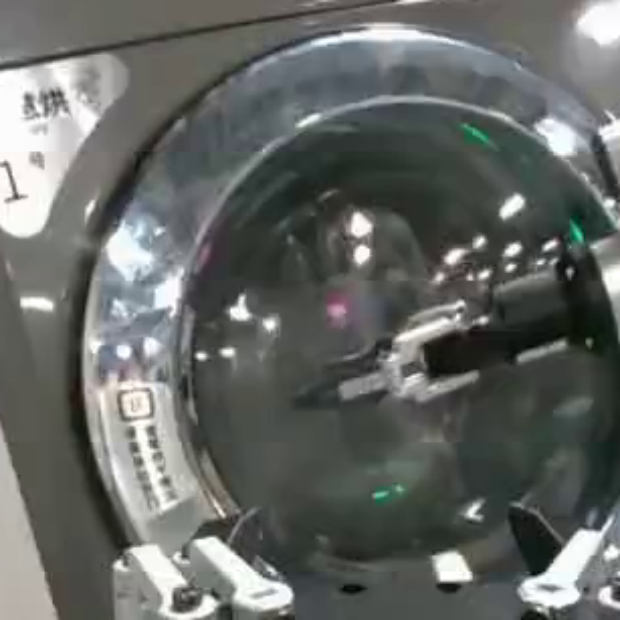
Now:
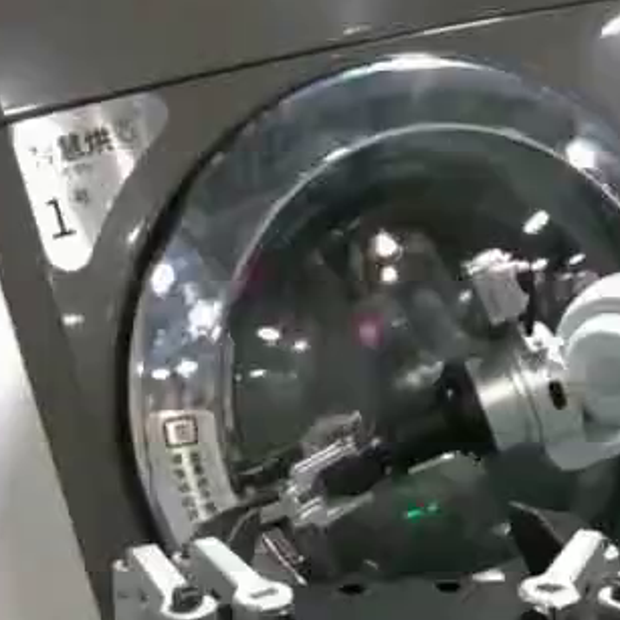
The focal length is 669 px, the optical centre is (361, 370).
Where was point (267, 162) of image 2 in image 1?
[232, 130]
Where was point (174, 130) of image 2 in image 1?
[135, 93]
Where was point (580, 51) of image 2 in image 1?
[556, 31]
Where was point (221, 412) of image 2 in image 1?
[178, 388]
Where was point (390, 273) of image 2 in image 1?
[361, 253]
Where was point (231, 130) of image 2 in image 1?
[195, 95]
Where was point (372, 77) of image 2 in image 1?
[343, 46]
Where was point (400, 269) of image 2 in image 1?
[372, 249]
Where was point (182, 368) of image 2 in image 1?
[139, 340]
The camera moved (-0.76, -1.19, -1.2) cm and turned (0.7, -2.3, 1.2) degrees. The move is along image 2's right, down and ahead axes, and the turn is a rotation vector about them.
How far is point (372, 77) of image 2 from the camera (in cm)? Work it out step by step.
Match in image 1: (343, 46)
Lens distortion: small
Without the rotation = (343, 46) rotated by (-0.7, 2.3, -1.2) degrees = (363, 56)
Parallax in y = 56 - 77 = -21 px
Pixels from centre = 56 - 370 = -314 px
Depth = (focal length * move down - pixels from centre * move ahead) / parallax = (669 * (-1.19) - (-314) * (-1.2)) / (-21) = (-796.11 - 376.8) / (-21) = -1172.91 / (-21) = 55.9 cm
